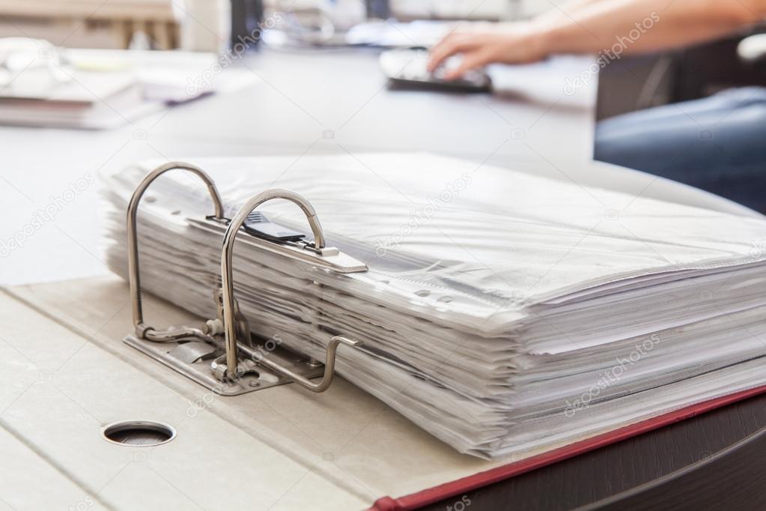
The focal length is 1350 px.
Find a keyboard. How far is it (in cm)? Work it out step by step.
Position in the image: (421, 76)
Edge pixels: (380, 64), (491, 84)
Apparent size = sqrt((491 - 380)^2 + (84 - 64)^2) = 113 px
Physical size: about 17.0 cm
Depth = focal length * physical size / apparent size = 1350 * 17.0 / 113 = 203.1 cm
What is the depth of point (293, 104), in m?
1.90
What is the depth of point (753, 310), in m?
0.95
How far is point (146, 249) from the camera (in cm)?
108.9
